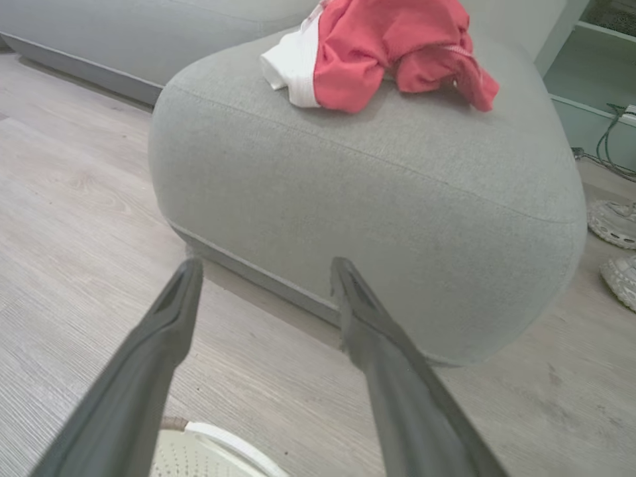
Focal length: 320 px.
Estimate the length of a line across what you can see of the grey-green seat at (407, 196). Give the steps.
True size ~ 57.4 cm
Edge pixels: (163, 215), (581, 183)
Apparent size = sqrt((581 - 163)**2 + (215 - 183)**2) = 419 px
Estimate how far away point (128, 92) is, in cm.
107.5
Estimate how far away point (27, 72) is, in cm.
122.3
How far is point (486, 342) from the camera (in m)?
0.405
